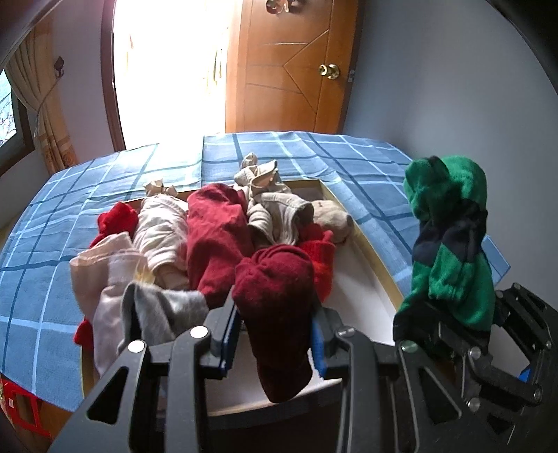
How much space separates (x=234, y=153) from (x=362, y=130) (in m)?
0.546

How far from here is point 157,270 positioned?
0.451 ft

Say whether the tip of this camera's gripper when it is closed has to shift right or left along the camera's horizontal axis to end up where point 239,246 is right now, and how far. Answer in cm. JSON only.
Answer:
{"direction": "left", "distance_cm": 2.7}

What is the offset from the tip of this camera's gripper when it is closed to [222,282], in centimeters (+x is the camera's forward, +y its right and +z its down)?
(1.7, -3.6, -0.3)

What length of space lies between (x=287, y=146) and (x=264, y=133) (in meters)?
0.096

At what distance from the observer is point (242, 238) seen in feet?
0.559

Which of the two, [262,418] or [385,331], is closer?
[262,418]

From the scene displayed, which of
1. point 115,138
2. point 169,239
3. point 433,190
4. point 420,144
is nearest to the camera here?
point 433,190

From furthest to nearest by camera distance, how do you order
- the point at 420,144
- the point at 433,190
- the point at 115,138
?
1. the point at 115,138
2. the point at 420,144
3. the point at 433,190

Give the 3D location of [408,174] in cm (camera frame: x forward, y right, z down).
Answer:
(8.1, 6.2, -2.9)

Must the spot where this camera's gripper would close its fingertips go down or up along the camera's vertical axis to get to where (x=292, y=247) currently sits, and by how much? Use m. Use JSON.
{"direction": "up", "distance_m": 0.030}

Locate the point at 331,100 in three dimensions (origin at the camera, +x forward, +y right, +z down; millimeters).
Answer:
(627, 208, -491)

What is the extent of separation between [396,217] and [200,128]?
2198 mm

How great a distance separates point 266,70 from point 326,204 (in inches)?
35.66

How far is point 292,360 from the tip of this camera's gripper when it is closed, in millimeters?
50

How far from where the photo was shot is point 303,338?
8.7 cm

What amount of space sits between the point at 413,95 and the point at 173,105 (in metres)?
2.043

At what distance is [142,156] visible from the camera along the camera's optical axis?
0.378 m

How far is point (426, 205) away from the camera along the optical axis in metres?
0.078

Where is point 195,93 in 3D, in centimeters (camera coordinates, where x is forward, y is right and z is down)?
(174.0, -81.6, -150.9)

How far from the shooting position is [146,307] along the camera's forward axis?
0.320 feet

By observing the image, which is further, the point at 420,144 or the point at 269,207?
the point at 420,144

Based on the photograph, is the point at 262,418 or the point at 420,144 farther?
the point at 420,144

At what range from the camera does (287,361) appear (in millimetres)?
85

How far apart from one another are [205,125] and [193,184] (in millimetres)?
2069

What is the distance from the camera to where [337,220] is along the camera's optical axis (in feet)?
0.678

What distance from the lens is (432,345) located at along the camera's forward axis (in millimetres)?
71
